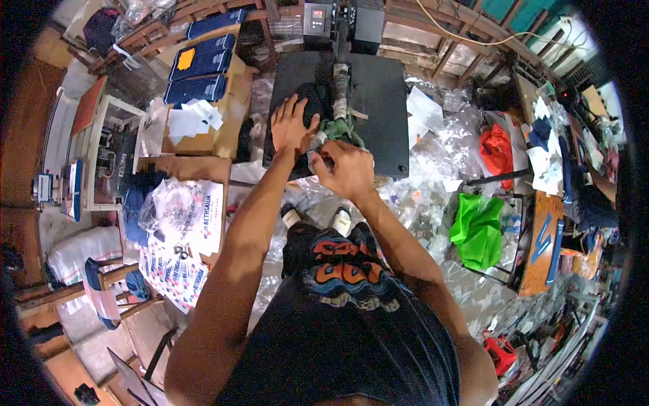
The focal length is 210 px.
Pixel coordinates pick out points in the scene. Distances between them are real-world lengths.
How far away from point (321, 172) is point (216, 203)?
0.461 meters

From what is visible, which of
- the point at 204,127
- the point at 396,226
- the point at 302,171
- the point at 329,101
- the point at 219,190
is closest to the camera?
the point at 396,226

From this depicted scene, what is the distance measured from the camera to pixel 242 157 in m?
1.306

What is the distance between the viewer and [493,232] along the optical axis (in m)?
1.111

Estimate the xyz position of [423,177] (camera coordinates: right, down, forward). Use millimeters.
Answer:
(794, -146, 1376)

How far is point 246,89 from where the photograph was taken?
1.300 metres

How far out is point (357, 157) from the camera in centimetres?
39.3

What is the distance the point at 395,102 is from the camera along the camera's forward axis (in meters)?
0.530

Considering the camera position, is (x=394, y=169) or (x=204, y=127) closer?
(x=394, y=169)

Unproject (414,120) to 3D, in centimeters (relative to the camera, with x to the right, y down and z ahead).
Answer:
(73.9, -56.9, 135.0)

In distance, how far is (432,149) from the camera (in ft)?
4.310

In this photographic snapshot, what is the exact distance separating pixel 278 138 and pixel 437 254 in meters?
1.451

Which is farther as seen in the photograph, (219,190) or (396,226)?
(219,190)

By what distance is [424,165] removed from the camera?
1.350m

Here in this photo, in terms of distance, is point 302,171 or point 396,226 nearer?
point 396,226

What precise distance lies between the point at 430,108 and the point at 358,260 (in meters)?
1.495

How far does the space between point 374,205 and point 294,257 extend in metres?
0.257

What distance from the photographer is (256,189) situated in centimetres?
39.3

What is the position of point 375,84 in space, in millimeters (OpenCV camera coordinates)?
(184, -342, 544)

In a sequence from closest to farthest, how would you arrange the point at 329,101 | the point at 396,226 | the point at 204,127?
the point at 396,226
the point at 329,101
the point at 204,127

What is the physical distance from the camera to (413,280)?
332 mm

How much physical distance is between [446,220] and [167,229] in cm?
173.1

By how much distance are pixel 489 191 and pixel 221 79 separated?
1.796 m
